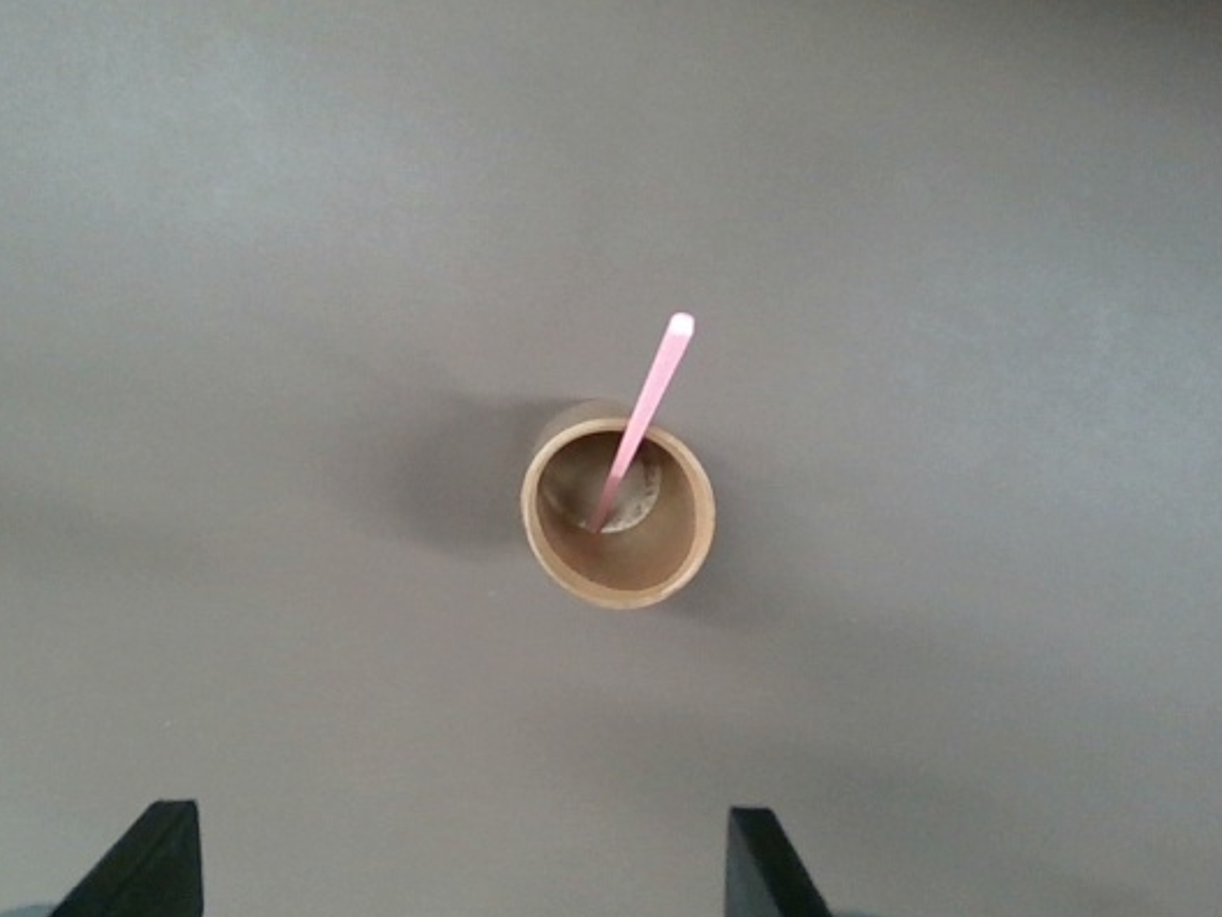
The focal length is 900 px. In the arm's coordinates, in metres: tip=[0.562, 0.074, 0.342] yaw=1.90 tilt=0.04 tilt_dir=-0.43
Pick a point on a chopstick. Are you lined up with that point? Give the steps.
Chopstick: pixel (642, 415)
Going straight down, the gripper lands at: (523, 517)
Gap right in the image ≈ 0.051 m
Gap up in the image ≈ 0.065 m
Image right, in the arm's axes = (cos(yaw), sin(yaw)) = (cos(1.90), sin(1.90)) = (-0.323, 0.946)
Image up, in the arm's axes = (-sin(yaw), cos(yaw)) = (-0.946, -0.323)
Move = gap right × image right + gap up × image up = 0.051 × (-0.323, 0.946) + 0.065 × (-0.946, -0.323) = (-0.078, 0.027) m
Target = tip + move = (0.562, 0.074) + (-0.078, 0.027) = (0.484, 0.101) m
Length of the move = √((-0.078)² + 0.027²) = 0.083 m
Lined up (within 0.02 m)? 0.083 ≥ 0.02, so no
